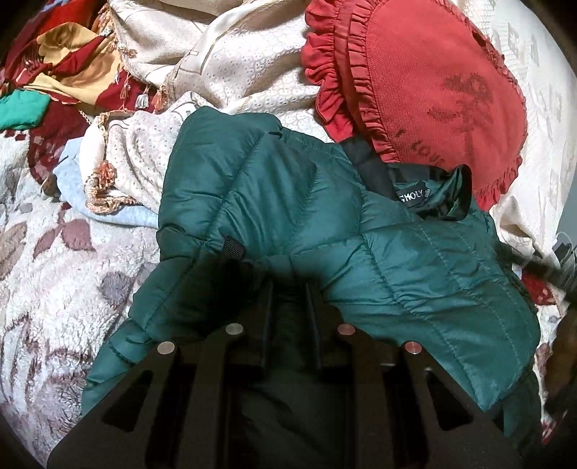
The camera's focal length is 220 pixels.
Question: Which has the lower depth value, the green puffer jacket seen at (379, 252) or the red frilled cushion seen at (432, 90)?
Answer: The green puffer jacket

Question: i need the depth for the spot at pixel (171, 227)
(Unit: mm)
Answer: 113 millimeters

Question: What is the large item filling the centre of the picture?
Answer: A green puffer jacket

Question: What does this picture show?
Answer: A dark green quilted jacket lies in front of a red frilled cushion, with cream fabric and a pile of colourful cloths behind it.

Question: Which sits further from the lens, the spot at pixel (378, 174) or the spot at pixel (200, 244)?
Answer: The spot at pixel (378, 174)

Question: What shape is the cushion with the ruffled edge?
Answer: Rounded

